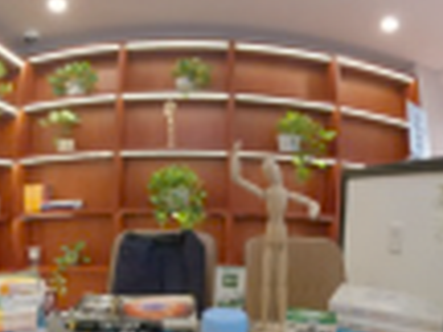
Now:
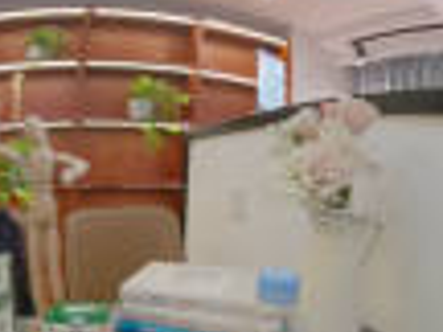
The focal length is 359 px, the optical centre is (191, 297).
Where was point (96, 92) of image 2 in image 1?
[245, 124]
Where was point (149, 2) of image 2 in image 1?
[286, 37]
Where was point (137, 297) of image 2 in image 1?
[342, 309]
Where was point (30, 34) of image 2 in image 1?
[177, 65]
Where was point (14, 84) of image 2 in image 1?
[166, 112]
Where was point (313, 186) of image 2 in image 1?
out of view
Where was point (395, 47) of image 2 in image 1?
out of view
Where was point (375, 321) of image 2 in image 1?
out of view
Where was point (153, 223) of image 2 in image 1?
[320, 252]
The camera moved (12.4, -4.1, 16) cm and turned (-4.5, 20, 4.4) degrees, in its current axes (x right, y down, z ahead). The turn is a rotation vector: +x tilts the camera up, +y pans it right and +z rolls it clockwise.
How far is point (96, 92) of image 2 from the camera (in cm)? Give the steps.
Match in image 1: (245, 124)
Lens distortion: too large to triangulate
Depth by eye ≈ 209.6 cm
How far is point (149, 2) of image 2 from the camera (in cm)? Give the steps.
Match in image 1: (286, 37)
Lens distortion: too large to triangulate
Depth by eye ≈ 184.1 cm
